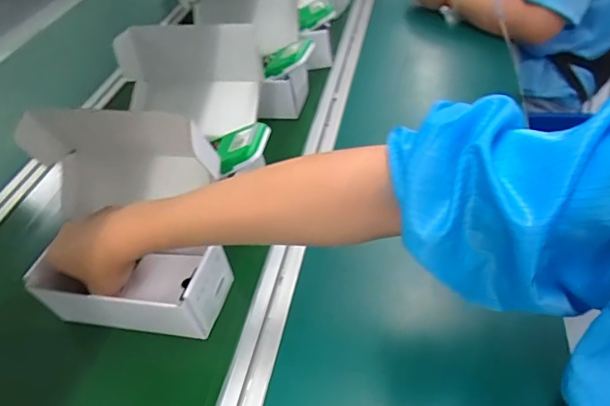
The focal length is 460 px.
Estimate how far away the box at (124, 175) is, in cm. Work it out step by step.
Edges: (126, 110), (126, 330)
Real span ≈ 23.3 cm
Span in the image = 330 − 110 = 220 px
Depth = focal length × real span ÷ span in the image = 460 × 23.3 ÷ 220 = 48.7 cm
